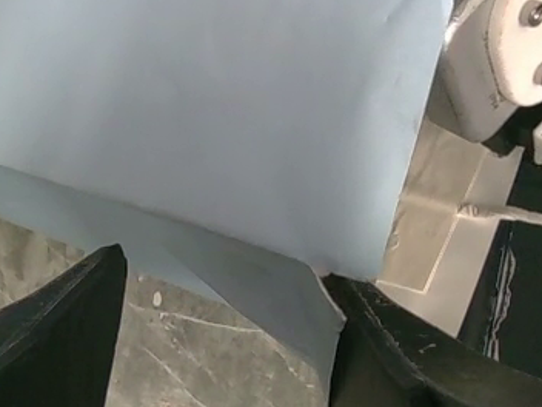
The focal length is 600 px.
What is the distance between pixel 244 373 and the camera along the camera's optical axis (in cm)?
36.6

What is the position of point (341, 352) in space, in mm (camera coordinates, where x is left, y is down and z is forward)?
(-13, 28, 115)

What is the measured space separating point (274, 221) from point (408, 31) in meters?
0.05

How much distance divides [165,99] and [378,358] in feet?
0.31

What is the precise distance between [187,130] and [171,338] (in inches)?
8.92

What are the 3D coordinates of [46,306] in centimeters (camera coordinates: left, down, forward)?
(3.9, 1.8, 10.2)

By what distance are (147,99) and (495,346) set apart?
357 mm

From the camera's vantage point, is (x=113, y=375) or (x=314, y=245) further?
(x=113, y=375)

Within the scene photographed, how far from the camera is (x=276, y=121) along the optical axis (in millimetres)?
147

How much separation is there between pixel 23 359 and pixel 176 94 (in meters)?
0.09

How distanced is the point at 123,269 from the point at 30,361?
6.6cm

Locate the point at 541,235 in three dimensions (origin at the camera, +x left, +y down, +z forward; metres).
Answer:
(-0.202, 0.023, 0.459)

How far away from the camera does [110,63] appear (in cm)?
16.1

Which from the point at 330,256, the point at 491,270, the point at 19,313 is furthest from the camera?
the point at 491,270

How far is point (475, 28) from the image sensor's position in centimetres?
13.3

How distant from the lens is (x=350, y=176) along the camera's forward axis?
14.0 centimetres

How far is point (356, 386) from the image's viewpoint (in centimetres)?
10.2

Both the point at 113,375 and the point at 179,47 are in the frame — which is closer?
the point at 179,47

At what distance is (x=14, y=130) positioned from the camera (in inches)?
6.47

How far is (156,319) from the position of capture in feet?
1.15

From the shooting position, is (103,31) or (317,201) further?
(103,31)

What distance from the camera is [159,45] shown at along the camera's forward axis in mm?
158

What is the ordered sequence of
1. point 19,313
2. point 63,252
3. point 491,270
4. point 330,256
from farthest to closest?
point 491,270
point 63,252
point 330,256
point 19,313
